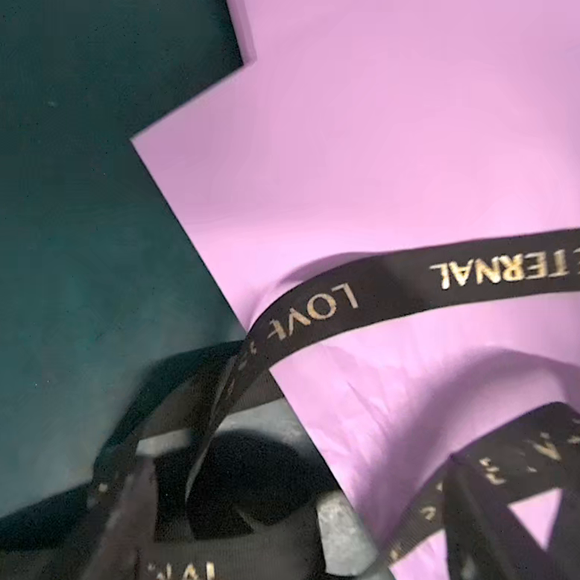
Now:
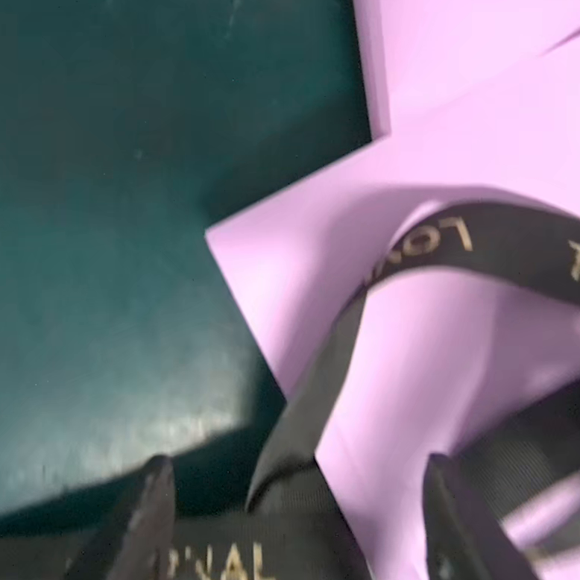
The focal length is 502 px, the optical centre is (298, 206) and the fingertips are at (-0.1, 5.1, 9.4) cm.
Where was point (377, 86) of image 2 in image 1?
[243, 26]
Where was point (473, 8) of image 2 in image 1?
out of view
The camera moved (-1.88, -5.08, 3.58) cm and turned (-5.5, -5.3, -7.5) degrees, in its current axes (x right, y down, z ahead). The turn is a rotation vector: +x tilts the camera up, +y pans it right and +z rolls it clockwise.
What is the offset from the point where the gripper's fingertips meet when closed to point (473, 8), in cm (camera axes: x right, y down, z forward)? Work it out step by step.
Match in image 1: out of view, so can't triangulate
Depth ≈ 14.7 cm
Right of the camera ≈ 5.2 cm
Down from the camera ≈ -5.4 cm
From the fingertips = (right, down, depth) - fingertips = (5.2, -5.4, 14.7) - (-0.1, 5.1, 9.4) = (5.3, -10.5, 5.3) cm
Between the fingers? no
